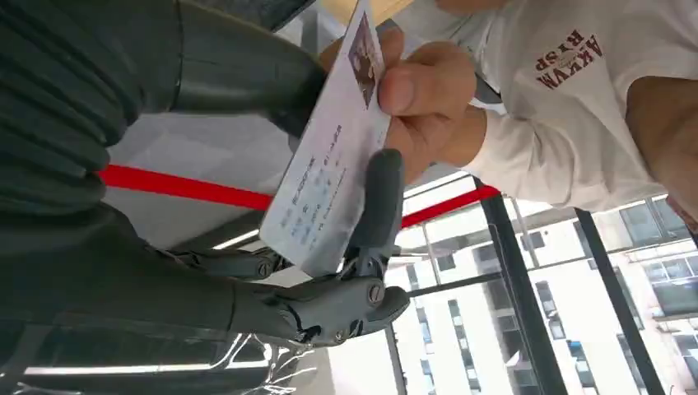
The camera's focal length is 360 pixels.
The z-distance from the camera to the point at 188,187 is 0.775 m.
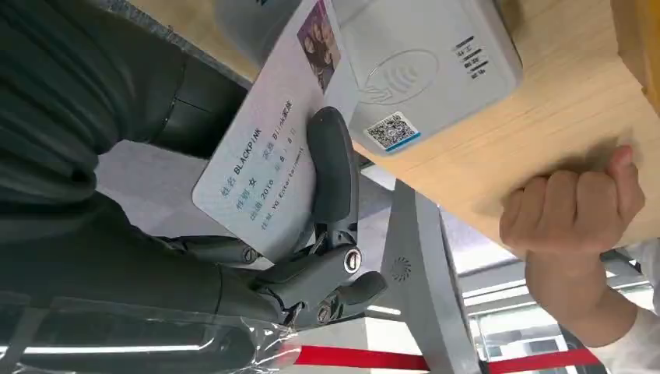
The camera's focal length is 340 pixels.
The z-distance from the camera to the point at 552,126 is 0.238 m.
